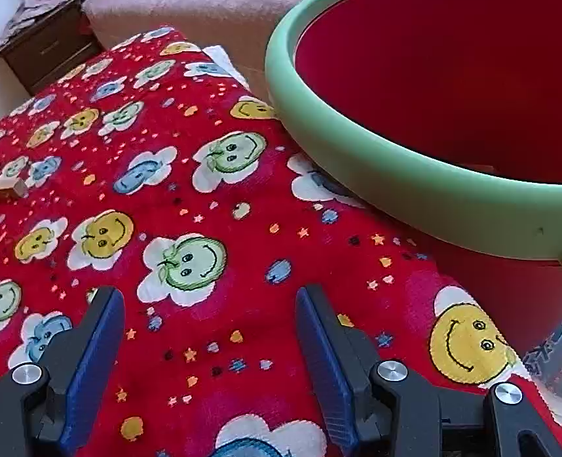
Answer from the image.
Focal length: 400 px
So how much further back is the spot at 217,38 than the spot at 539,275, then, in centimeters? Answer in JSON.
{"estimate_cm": 71.0}
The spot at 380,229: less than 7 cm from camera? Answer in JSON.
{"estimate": false}
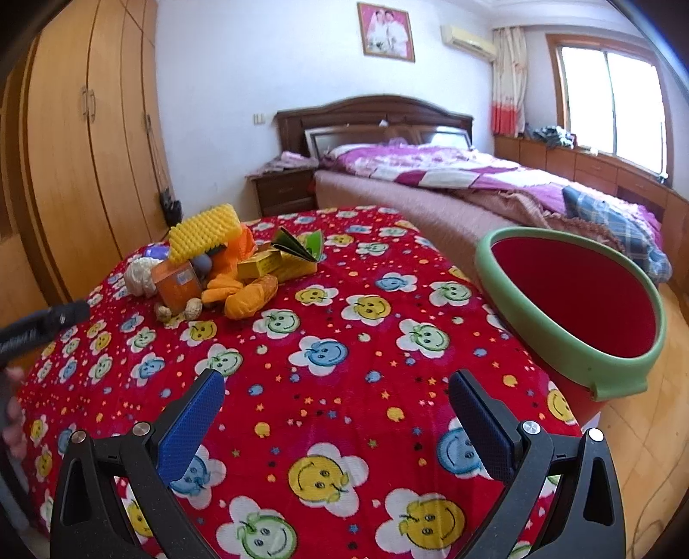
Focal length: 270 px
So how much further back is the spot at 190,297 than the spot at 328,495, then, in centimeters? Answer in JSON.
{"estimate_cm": 14.8}
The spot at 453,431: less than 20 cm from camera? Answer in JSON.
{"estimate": true}
